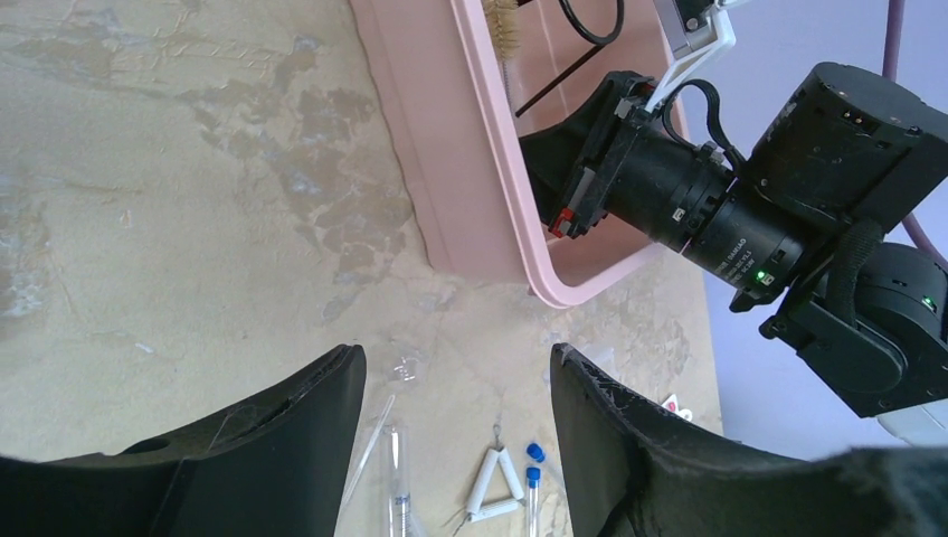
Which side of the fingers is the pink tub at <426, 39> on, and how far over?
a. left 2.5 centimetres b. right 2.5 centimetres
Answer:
a
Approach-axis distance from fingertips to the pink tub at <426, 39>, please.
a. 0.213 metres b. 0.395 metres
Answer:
a
